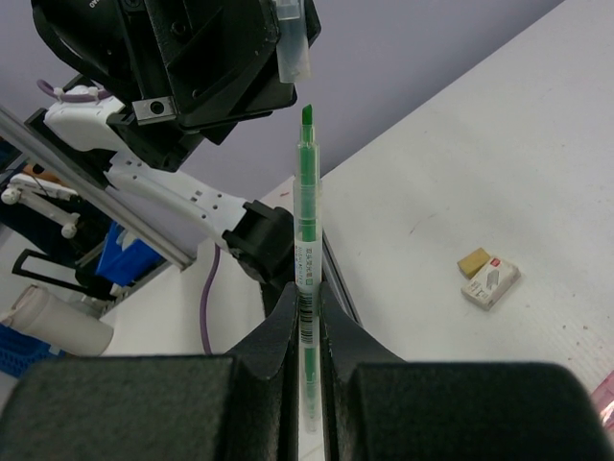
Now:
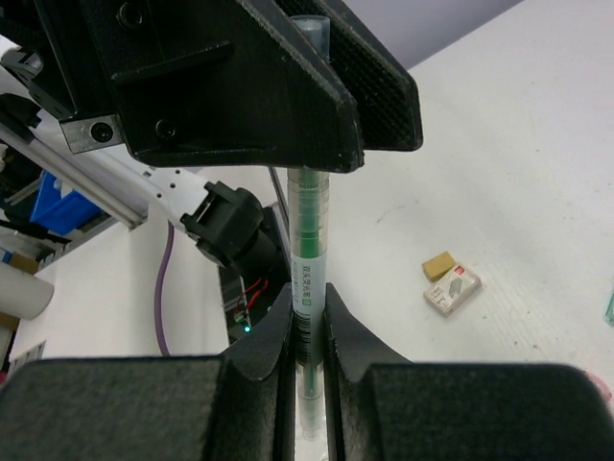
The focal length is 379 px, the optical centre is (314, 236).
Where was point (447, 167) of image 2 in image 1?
[475, 174]
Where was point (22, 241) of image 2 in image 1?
[88, 307]
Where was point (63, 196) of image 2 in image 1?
[124, 249]
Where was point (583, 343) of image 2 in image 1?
out of view
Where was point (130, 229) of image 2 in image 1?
[182, 270]
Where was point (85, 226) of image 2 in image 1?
[142, 277]
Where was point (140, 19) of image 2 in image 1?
moved
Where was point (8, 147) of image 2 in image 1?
[80, 212]
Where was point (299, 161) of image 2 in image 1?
moved
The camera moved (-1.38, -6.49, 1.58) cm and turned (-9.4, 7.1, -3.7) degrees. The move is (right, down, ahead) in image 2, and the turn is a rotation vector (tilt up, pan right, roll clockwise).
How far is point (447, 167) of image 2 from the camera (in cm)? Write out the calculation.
In image 1: (475, 174)
Lens distortion: small
Without the rotation = (475, 174) rotated by (9.4, -7.1, 3.7) degrees = (433, 121)
Shift in y = 121 - 167 = -46 px
Pixels from centre = 121 - 236 = -115 px
Depth = (focal length * move down - pixels from centre * move ahead) / shift = (379 * (-6.49) - (-115) * 1.58) / (-46) = (-2459.71 - (-181.7)) / (-46) = -2278.01 / (-46) = 49.5 cm
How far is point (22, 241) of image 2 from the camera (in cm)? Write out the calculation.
In image 1: (88, 307)
Lens distortion: small
Without the rotation = (88, 307) rotated by (9.4, -7.1, 3.7) degrees = (20, 230)
Shift in y = 230 - 241 = -11 px
Pixels from centre = 230 - 236 = -6 px
Depth = (focal length * move down - pixels from centre * move ahead) / shift = (379 * (-6.49) - (-6) * 1.58) / (-11) = (-2459.71 - (-9.48)) / (-11) = -2450.23 / (-11) = 222.7 cm
